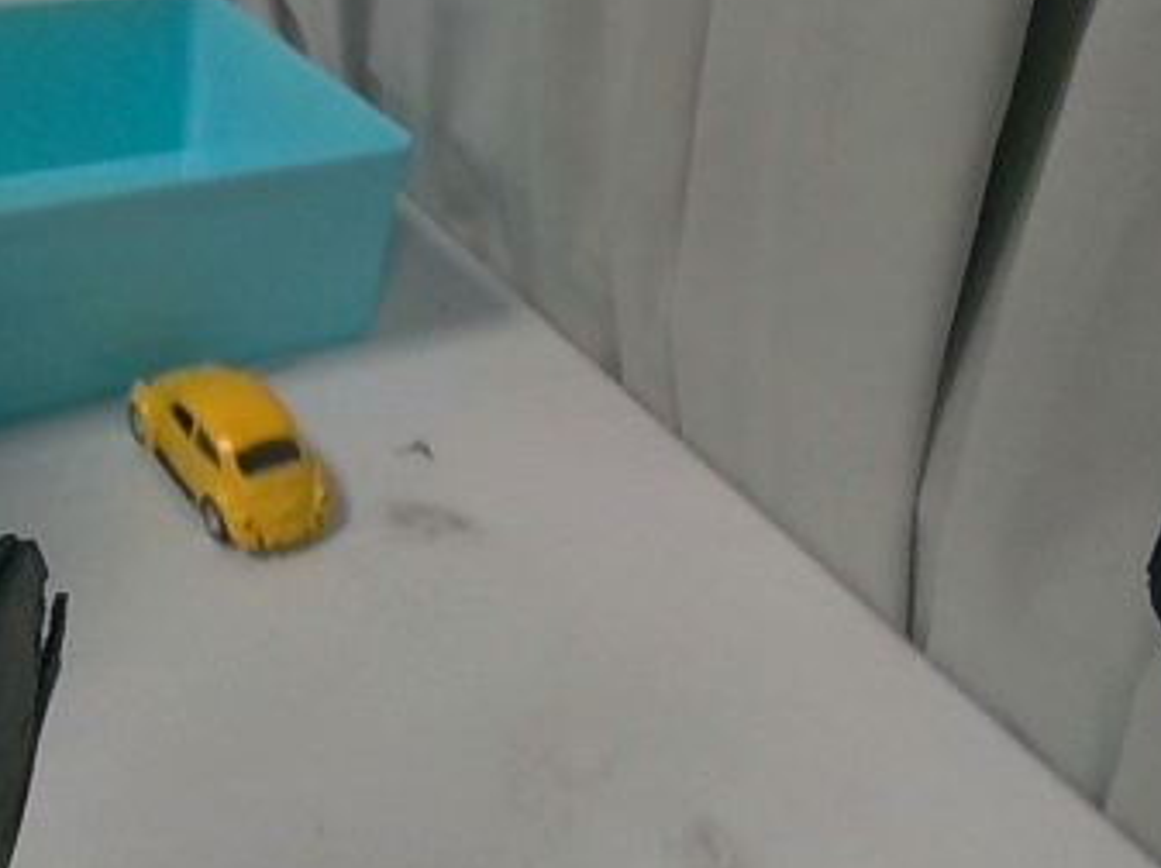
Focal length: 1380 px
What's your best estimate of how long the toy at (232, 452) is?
85mm
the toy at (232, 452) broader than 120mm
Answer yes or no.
no
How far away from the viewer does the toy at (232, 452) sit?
501mm
